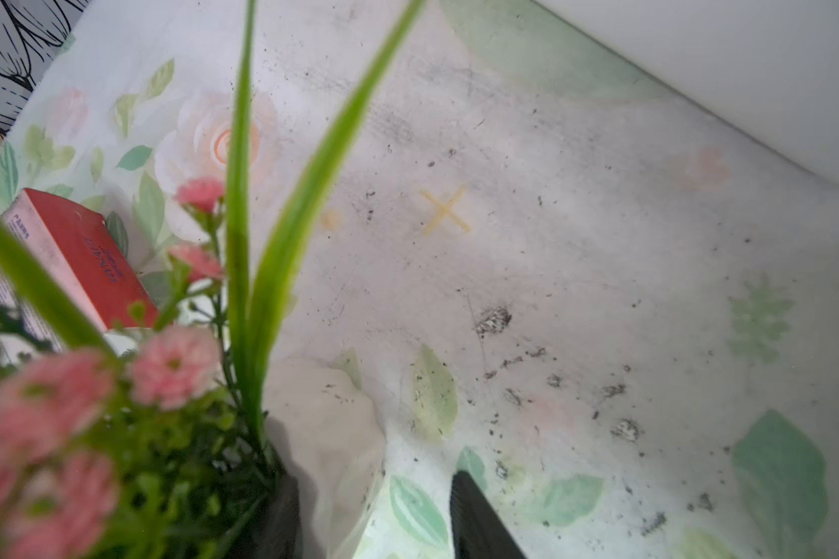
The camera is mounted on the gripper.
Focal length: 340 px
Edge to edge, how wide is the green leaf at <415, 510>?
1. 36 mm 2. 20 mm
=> 2
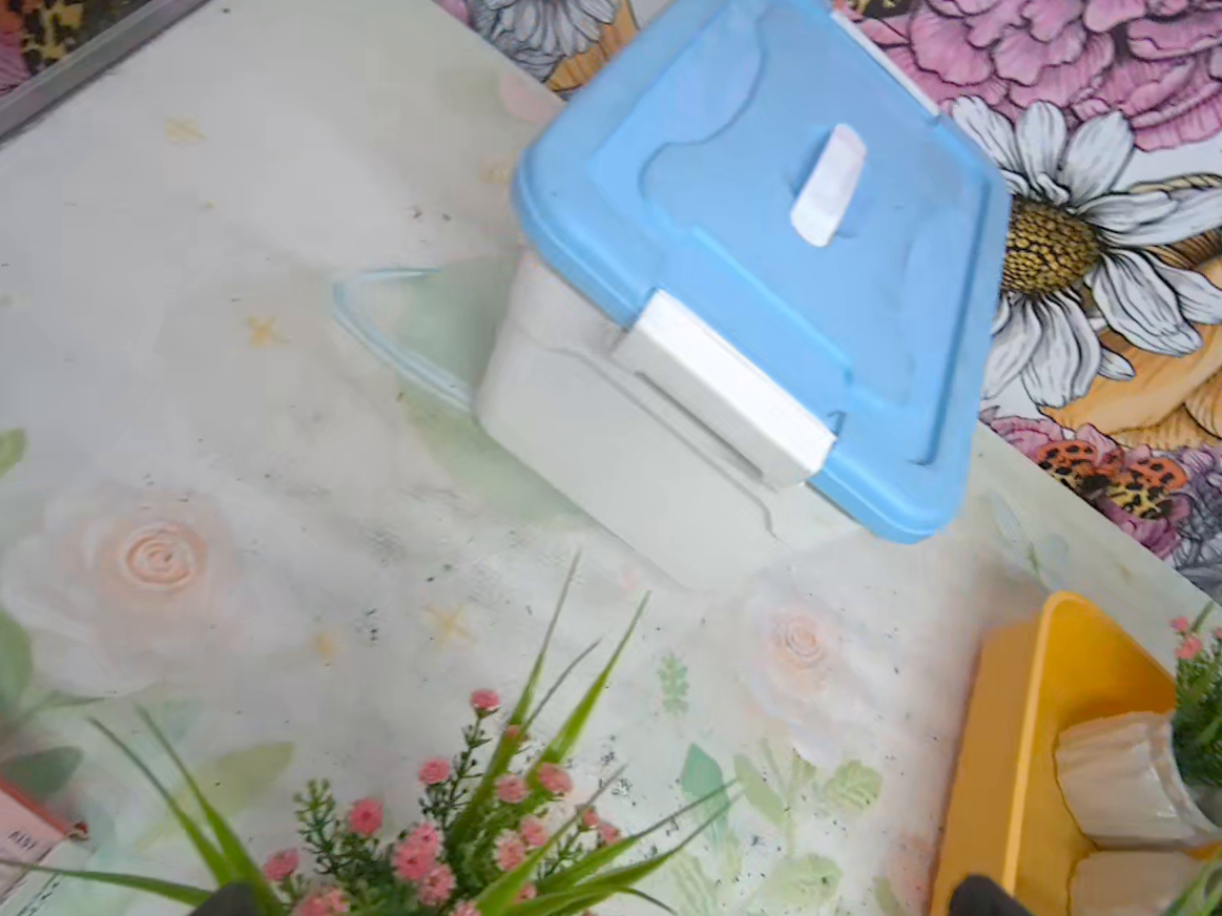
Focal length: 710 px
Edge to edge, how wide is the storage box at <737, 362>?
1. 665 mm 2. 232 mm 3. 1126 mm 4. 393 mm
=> 2
